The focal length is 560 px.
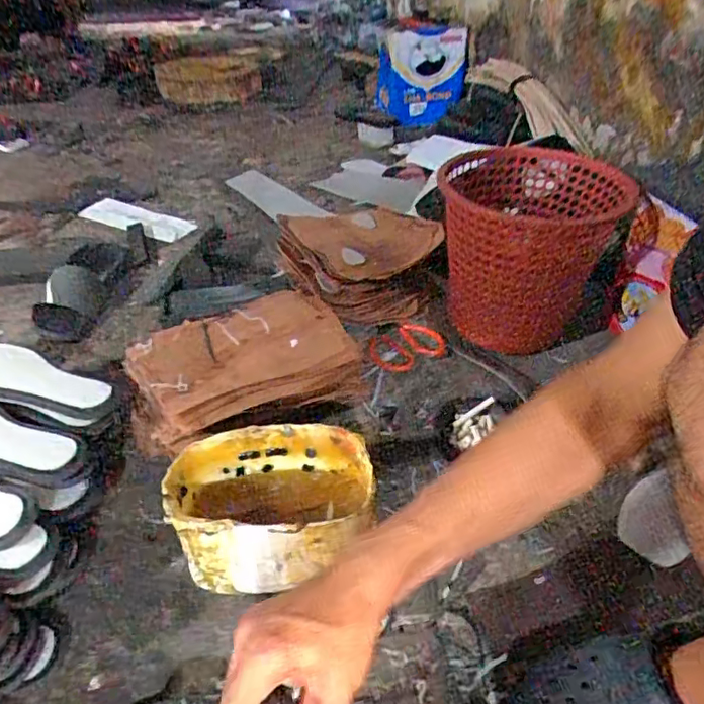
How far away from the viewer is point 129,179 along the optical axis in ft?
5.49

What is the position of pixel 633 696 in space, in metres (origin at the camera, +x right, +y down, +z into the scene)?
(0.233, 0.285, 0.464)

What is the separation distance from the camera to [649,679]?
46.8 centimetres

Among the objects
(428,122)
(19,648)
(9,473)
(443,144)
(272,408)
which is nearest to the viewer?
(19,648)

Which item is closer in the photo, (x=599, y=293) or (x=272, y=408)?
(x=272, y=408)

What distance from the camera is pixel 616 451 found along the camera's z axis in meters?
0.40

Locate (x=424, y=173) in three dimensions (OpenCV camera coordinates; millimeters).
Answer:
(184, -454, 1427)

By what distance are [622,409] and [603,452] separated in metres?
0.03

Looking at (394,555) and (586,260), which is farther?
(586,260)

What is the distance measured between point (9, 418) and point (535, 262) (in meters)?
0.74

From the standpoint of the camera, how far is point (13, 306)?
98.0cm

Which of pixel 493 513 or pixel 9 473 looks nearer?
pixel 493 513

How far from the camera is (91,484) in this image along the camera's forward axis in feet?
1.99

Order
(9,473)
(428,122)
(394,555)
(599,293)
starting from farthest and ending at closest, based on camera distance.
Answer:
(428,122) → (599,293) → (9,473) → (394,555)

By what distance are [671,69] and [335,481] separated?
2.696 feet

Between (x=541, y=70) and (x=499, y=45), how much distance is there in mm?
172

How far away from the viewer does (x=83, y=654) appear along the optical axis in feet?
1.74

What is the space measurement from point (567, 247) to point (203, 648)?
72.3cm

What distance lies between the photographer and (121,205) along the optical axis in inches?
47.70

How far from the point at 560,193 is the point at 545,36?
0.57m

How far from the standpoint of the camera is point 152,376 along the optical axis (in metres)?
0.71

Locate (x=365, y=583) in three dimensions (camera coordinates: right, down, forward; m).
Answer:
(0.009, 0.148, 0.358)

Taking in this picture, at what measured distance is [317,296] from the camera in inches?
32.89
